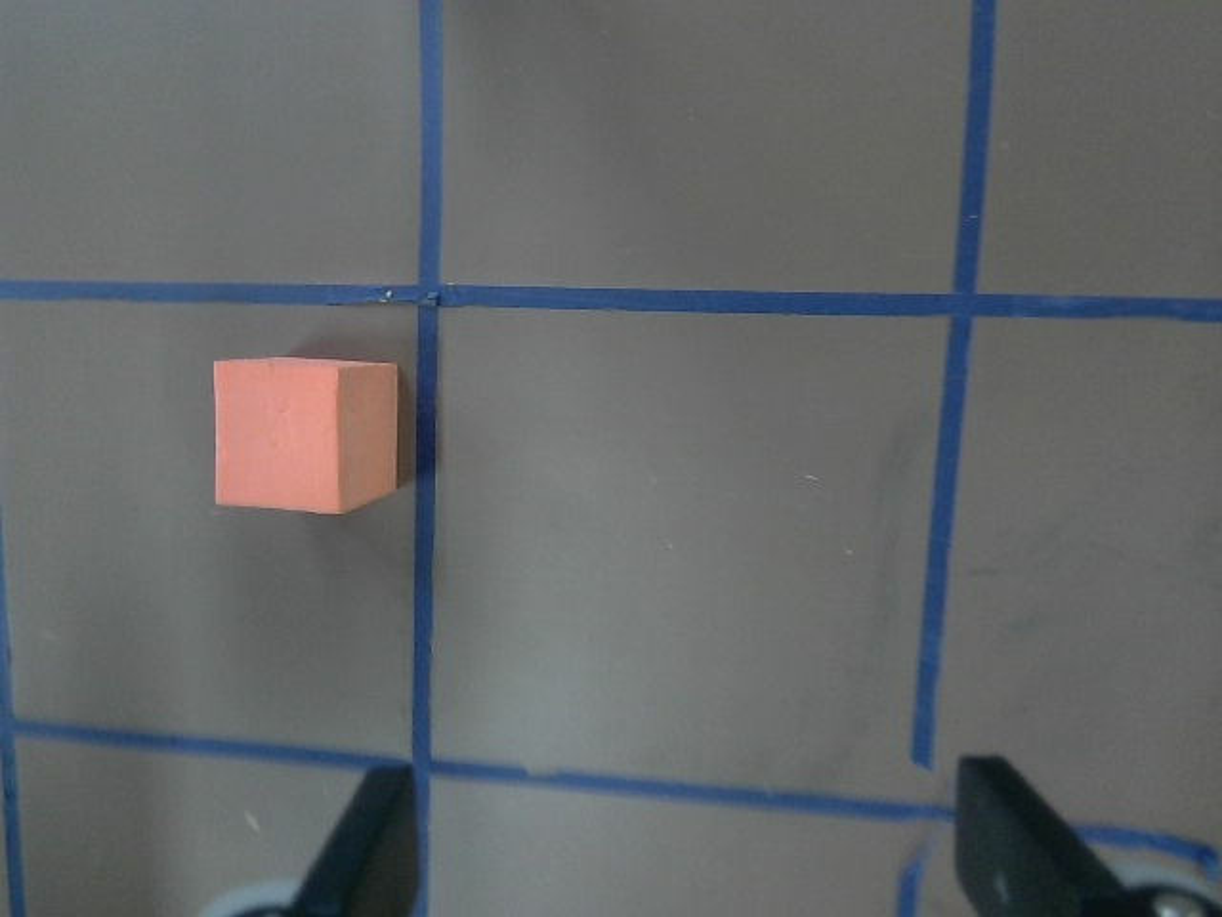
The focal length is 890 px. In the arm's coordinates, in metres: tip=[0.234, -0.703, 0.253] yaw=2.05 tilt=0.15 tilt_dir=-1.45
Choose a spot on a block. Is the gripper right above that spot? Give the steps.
Block: pixel (308, 428)
Where the gripper would land: (721, 555)
Offset right in the image ≈ -0.166 m
Offset up in the image ≈ 0.064 m
Image right, in the arm's axes = (cos(yaw), sin(yaw)) = (cos(2.05), sin(2.05)) = (-0.461, 0.887)
Image up, in the arm's axes = (-sin(yaw), cos(yaw)) = (-0.887, -0.461)
Move = offset right × image right + offset up × image up = -0.166 × (-0.461, 0.887) + 0.064 × (-0.887, -0.461) = (0.020, -0.177) m
New position = tip + move = (0.234, -0.703) + (0.020, -0.177) = (0.254, -0.880) m
Distance to move = √(0.020² + (-0.177)²) = 0.178 m
Lined up (within 0.02 m)? 0.178 ≥ 0.02, so no
